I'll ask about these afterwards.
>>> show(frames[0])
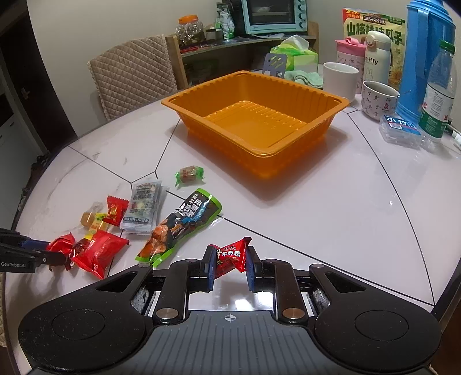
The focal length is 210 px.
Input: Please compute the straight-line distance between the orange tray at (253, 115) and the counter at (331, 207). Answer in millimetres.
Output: 252 millimetres
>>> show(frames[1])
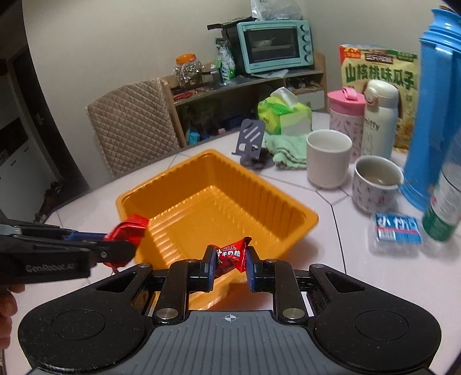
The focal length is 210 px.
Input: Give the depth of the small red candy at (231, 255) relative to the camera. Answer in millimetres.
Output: 134 millimetres
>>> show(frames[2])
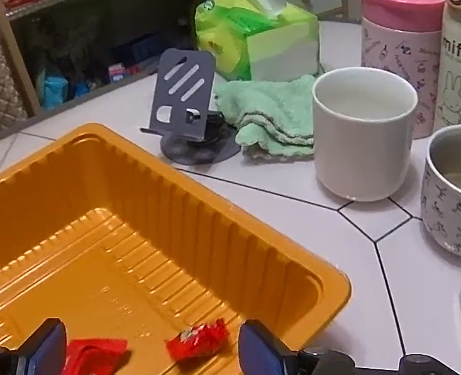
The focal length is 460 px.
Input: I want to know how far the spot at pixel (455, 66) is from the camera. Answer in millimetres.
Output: 345 millimetres
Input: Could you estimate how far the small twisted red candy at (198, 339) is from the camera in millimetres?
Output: 272 millimetres
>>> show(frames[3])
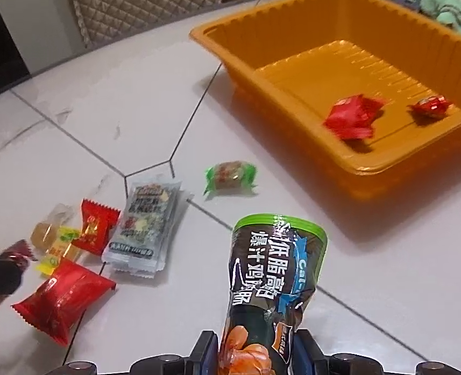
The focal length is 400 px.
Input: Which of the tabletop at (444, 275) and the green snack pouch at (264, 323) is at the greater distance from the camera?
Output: the tabletop
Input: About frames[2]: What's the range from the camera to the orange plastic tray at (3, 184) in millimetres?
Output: 346 millimetres
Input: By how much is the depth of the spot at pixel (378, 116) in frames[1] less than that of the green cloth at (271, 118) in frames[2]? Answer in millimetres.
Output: 137 millimetres
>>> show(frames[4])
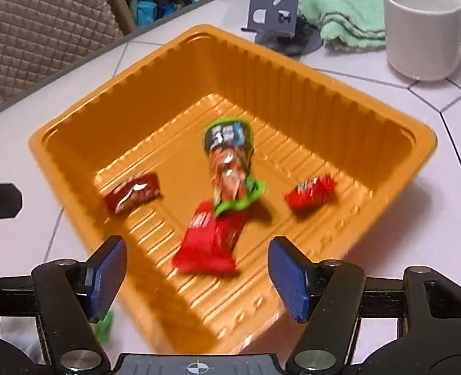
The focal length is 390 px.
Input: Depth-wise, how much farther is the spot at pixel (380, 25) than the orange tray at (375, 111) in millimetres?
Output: 133 millimetres
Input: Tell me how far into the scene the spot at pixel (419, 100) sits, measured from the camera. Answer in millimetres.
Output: 347 millimetres
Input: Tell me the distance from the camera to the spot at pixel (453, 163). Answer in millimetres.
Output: 296 millimetres
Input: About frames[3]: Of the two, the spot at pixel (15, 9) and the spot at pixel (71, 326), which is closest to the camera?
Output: the spot at pixel (71, 326)
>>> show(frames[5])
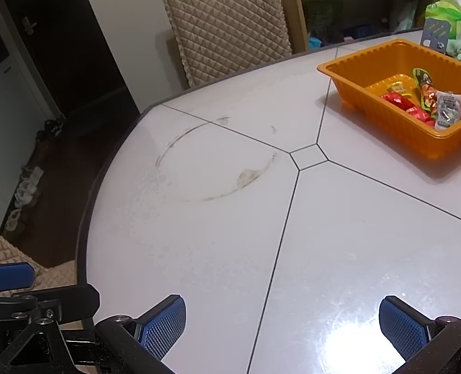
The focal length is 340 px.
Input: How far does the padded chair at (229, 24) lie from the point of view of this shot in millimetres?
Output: 1228 millimetres
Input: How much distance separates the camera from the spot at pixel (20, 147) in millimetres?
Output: 2430 millimetres
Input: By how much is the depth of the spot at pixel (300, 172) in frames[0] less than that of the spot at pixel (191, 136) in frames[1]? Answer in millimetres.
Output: 795 millimetres
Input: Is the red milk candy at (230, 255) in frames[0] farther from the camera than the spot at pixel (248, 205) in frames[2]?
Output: no
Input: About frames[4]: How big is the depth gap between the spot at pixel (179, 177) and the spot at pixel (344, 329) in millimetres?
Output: 286 millimetres
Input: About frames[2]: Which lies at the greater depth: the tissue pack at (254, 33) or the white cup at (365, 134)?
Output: the tissue pack
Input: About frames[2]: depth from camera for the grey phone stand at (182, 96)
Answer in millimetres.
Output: 419 millimetres
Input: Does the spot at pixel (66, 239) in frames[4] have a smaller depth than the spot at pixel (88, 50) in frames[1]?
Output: yes
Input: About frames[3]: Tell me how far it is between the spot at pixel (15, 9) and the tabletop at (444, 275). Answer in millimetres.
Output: 1504 millimetres
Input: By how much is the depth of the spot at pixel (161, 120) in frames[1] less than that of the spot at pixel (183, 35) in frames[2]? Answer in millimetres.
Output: 267 millimetres
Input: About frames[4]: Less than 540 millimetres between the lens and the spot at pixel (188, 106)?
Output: yes
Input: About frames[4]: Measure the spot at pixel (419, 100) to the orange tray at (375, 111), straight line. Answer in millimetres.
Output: 122 millimetres
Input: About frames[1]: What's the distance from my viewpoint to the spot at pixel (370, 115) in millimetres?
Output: 300 millimetres
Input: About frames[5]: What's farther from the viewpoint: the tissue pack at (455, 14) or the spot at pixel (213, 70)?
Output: the spot at pixel (213, 70)
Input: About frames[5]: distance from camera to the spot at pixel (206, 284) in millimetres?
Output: 389 millimetres
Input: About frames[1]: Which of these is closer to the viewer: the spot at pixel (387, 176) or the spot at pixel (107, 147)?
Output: the spot at pixel (387, 176)
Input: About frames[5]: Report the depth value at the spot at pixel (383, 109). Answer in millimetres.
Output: 449 millimetres
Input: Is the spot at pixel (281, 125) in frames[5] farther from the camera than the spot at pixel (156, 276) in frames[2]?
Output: yes
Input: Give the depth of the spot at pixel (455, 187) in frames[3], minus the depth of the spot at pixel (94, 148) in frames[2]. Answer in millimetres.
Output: -95 millimetres
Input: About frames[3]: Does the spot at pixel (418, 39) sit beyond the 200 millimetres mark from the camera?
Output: yes
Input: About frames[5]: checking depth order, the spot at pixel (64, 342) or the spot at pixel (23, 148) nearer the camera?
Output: the spot at pixel (64, 342)
